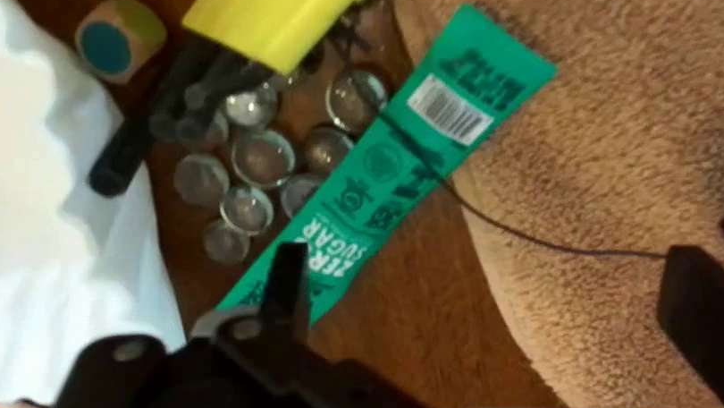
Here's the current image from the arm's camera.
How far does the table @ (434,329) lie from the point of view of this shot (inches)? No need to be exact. It's roughly 9 in from the lens.
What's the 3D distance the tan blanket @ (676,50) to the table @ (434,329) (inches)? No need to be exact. They're about 5 in apart.
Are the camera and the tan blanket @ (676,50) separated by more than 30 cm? nope
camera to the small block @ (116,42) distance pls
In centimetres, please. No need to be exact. Roughly 19 cm.
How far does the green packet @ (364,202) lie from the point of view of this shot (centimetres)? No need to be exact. Around 19 cm.
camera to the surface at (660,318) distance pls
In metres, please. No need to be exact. Approximately 0.16 m.
